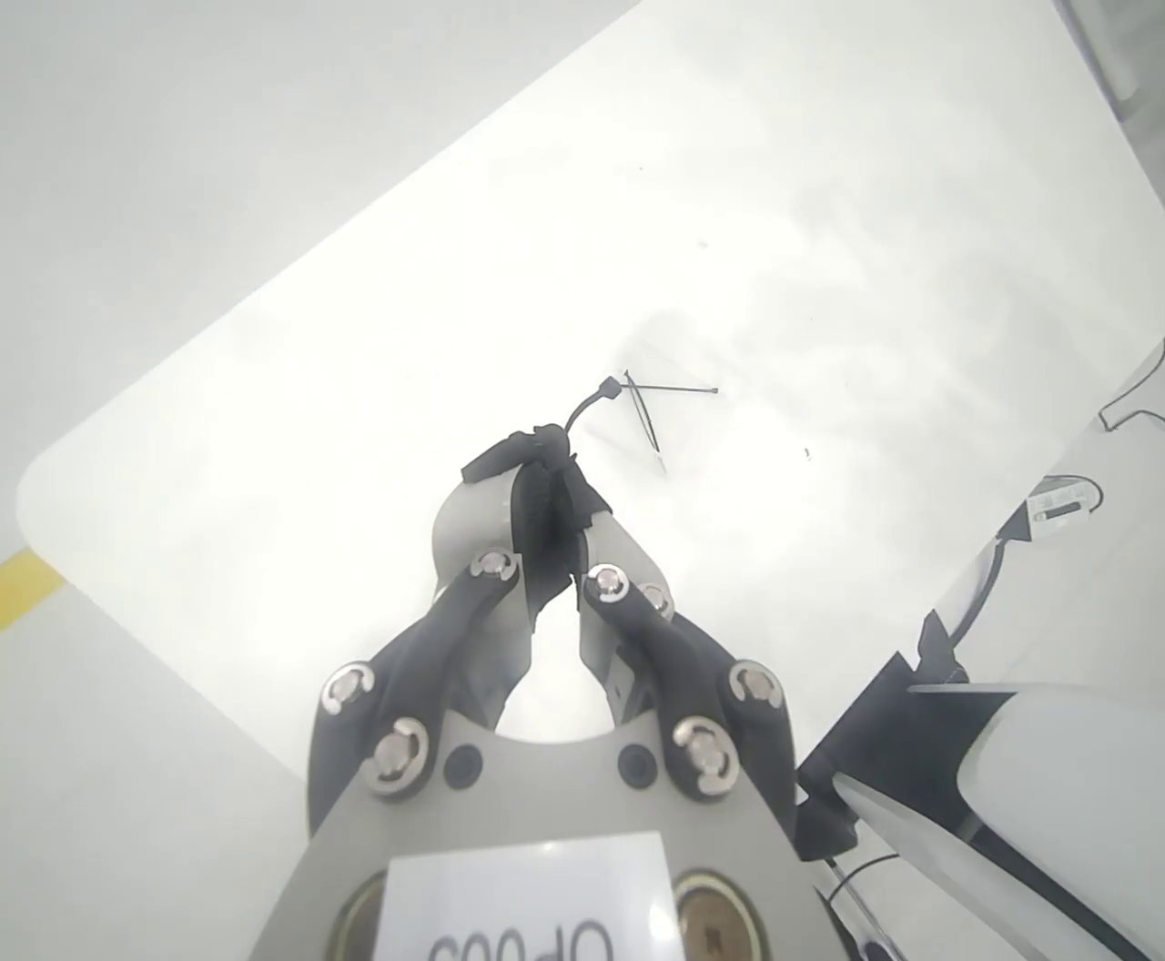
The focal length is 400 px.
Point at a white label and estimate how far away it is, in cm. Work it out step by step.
Pixel: (596, 899)
Endpoints: (385, 896), (672, 896)
Apparent size = 672 − 385 = 287 px
True size ≈ 3.5 cm
Depth = focal length × true size / apparent size = 400 × 3.5 / 287 = 4.9 cm
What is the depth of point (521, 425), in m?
0.328
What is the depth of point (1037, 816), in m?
0.316
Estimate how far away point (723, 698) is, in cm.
7.4
